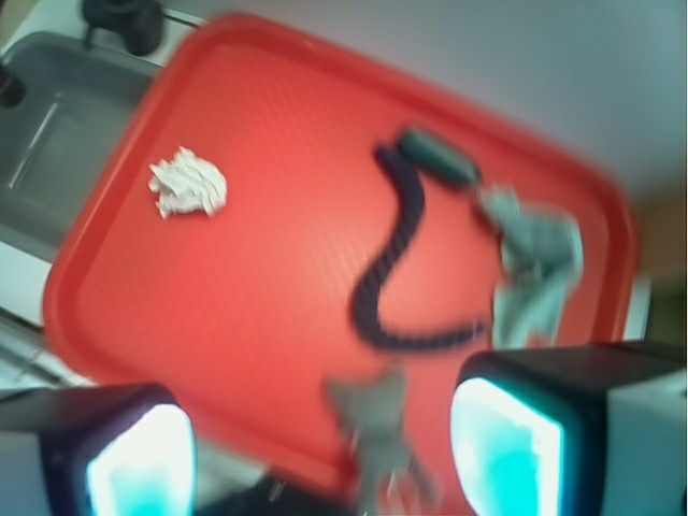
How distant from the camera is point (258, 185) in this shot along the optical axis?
0.26 metres

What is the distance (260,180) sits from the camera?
256 mm

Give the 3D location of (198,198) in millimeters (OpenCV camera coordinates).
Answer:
(-85, -43, 233)

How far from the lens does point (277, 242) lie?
25.1 centimetres

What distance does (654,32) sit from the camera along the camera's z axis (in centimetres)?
19.0

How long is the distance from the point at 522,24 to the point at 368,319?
0.744 ft

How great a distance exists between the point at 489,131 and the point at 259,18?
19.6cm

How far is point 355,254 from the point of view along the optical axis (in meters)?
0.25

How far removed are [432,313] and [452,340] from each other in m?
0.02

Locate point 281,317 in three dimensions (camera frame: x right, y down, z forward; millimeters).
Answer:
(-31, 37, 244)

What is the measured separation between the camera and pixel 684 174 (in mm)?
244

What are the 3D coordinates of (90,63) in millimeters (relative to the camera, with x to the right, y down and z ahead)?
(-189, -160, 265)

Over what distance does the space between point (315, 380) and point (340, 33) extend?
0.26 meters

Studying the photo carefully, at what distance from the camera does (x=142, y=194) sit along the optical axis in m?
0.25

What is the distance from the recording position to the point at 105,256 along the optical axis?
24.0 centimetres

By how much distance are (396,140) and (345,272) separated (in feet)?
0.34

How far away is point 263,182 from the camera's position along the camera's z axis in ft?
0.84

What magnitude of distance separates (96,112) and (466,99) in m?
0.29
